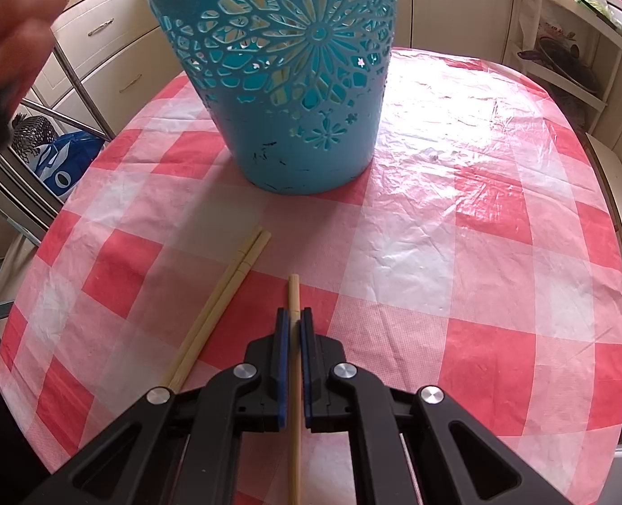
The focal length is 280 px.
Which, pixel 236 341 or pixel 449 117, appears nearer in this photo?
pixel 236 341

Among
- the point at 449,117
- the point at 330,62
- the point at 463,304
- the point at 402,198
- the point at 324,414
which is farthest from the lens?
the point at 449,117

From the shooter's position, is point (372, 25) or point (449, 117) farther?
point (449, 117)

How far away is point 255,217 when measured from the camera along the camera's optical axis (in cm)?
16.3

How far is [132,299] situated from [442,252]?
18.3cm

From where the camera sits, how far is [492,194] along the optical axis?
15.2 cm

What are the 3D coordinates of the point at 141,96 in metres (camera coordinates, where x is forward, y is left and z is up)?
(0.962, 0.782, 0.734)

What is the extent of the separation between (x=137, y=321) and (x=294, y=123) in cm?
13.8

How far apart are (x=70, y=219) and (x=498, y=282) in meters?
0.334

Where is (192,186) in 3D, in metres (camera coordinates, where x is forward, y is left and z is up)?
(0.182, 0.085, 0.048)

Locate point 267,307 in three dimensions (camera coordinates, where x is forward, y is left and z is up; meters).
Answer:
(0.135, 0.022, -0.028)

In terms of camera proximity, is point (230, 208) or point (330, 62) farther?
point (230, 208)

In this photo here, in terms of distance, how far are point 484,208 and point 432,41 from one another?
3.388 feet

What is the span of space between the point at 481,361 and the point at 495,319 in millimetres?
24

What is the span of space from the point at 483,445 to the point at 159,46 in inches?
61.11

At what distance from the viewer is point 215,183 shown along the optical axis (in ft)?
0.594

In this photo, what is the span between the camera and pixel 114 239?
6.55 inches

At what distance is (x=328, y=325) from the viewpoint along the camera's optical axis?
128 mm

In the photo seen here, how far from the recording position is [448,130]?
0.605 feet

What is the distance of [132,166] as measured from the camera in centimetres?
20.6

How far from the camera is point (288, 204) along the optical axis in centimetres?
16.5

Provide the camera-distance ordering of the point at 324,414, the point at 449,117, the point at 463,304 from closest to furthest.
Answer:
the point at 324,414, the point at 463,304, the point at 449,117

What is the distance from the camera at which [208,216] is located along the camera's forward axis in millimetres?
167
